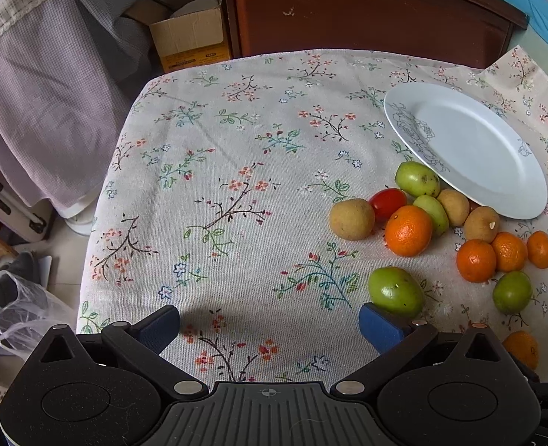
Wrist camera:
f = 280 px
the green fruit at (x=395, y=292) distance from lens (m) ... 0.137
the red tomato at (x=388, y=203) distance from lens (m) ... 0.175
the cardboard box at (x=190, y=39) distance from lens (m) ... 0.387
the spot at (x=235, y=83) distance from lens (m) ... 0.298
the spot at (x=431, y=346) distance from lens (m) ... 0.077
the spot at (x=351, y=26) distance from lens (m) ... 0.293
